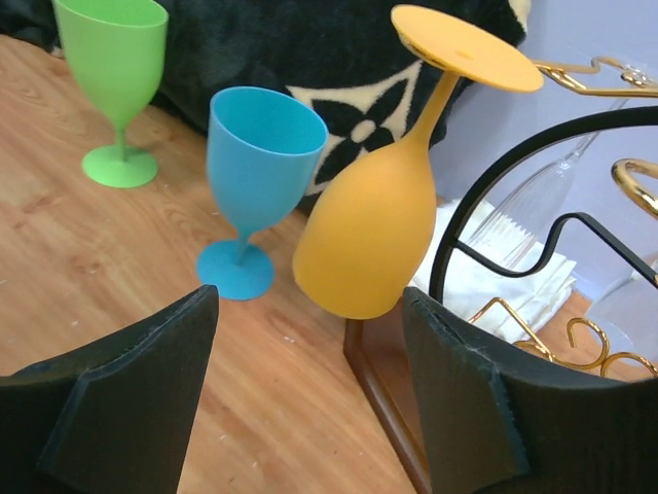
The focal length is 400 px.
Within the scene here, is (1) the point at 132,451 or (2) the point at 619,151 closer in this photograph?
(1) the point at 132,451

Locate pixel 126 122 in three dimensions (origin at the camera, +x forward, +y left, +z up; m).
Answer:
(0.392, 0.197, 0.120)

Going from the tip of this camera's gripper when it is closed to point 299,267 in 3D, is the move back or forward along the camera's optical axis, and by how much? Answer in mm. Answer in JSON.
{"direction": "forward", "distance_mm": 119}

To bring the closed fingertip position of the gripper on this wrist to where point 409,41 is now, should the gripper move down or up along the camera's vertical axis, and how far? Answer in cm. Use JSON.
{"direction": "up", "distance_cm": 10.3}

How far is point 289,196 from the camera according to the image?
285mm

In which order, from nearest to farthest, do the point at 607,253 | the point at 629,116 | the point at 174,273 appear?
the point at 629,116 → the point at 174,273 → the point at 607,253

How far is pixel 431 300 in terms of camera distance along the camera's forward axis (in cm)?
12.6

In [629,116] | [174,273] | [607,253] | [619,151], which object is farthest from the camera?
[607,253]

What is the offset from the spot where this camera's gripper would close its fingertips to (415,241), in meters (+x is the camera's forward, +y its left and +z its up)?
(0.081, -0.058, 0.021)

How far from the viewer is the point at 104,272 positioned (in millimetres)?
342

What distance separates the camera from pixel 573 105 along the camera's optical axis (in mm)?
488

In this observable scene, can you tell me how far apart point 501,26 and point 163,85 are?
0.377m

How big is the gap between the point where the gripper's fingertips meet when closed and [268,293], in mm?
238

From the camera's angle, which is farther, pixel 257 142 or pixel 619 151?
pixel 619 151

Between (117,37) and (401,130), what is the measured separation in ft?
0.872

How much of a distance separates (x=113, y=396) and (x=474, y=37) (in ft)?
0.699

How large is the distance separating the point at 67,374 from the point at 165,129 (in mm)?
495

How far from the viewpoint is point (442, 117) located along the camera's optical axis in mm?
454

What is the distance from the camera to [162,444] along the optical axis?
0.328 feet

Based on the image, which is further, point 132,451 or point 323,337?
point 323,337

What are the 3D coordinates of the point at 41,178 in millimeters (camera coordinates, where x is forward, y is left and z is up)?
(391, 281, 65)

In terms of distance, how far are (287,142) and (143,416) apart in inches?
10.28

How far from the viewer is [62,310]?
0.308m

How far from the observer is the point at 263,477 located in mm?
273

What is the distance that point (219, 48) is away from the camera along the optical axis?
37.9 centimetres

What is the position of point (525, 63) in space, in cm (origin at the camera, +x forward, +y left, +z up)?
(18.9, -9.5, 8.6)

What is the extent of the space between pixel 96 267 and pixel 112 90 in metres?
0.153
